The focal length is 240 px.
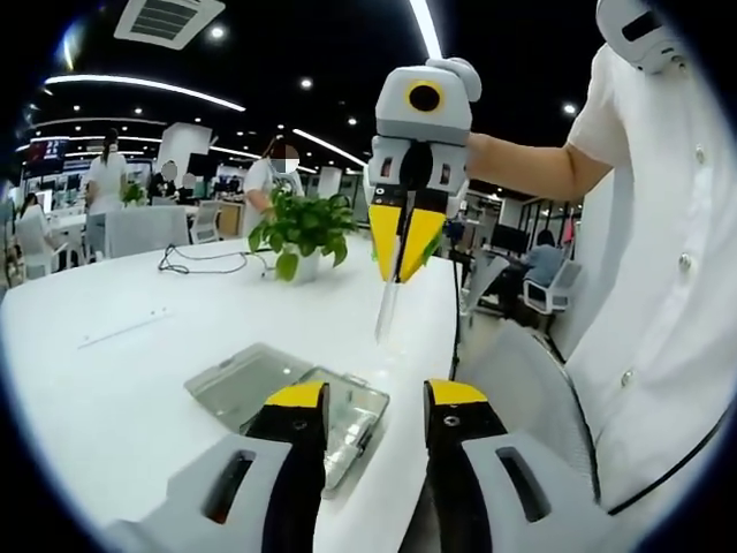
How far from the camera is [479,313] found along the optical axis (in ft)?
8.960

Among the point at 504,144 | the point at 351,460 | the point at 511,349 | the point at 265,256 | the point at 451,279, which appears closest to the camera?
the point at 351,460

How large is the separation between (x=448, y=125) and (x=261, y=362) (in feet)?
1.257

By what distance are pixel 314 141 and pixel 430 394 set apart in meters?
5.630

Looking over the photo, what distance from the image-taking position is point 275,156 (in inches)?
58.36

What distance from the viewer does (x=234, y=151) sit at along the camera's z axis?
181.57 inches

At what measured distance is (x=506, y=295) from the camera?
2.593 metres

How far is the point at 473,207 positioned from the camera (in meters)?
5.132

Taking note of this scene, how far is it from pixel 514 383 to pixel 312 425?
11.85 inches

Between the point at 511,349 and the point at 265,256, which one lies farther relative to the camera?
the point at 265,256

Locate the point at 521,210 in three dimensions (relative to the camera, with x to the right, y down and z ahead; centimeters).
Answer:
(336.9, -148.2, 467.8)

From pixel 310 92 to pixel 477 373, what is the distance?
436.1 centimetres

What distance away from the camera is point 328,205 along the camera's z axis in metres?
0.698

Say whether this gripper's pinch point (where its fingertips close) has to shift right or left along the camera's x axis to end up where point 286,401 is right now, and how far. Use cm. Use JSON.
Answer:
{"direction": "left", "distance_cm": 3.8}

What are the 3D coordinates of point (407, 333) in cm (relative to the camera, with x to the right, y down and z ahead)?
(8.1, 14.1, 57.1)

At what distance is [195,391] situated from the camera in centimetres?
22.1

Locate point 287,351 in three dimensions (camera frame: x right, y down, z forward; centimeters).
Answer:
(-15.7, 14.0, 40.8)

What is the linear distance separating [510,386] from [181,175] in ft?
18.563

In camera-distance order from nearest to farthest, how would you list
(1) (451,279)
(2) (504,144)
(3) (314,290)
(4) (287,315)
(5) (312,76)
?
1. (2) (504,144)
2. (4) (287,315)
3. (3) (314,290)
4. (1) (451,279)
5. (5) (312,76)

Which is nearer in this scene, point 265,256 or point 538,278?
point 265,256

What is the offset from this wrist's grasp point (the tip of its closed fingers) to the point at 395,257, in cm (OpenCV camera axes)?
(0.9, -6.8, 1.9)

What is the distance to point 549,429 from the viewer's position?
15.9 centimetres

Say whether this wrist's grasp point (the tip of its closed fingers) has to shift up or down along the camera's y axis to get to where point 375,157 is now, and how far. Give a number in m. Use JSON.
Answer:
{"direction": "up", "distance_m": 0.151}

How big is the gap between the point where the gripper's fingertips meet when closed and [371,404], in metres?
0.214

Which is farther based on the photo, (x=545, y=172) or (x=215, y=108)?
(x=215, y=108)

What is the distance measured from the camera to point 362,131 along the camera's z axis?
4412mm

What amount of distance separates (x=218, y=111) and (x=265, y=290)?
503.5 cm
